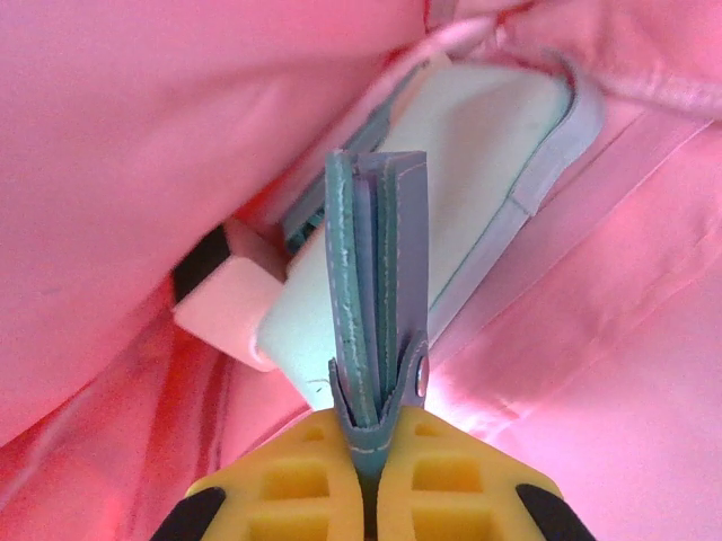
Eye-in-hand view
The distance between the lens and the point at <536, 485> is 63 mm.
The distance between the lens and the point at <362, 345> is 77 mm.
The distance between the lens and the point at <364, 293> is 77 mm.
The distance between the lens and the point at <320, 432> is 83 mm.
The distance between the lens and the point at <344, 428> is 77 mm.
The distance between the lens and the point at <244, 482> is 66 mm.
